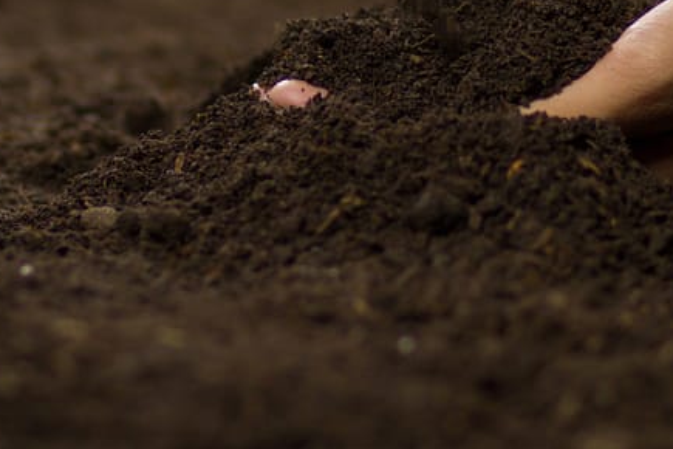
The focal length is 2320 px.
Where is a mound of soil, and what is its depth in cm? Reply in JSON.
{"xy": [418, 144], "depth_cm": 88.4}
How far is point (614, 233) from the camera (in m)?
0.858
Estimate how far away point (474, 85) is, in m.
0.920
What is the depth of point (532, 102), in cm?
91.7
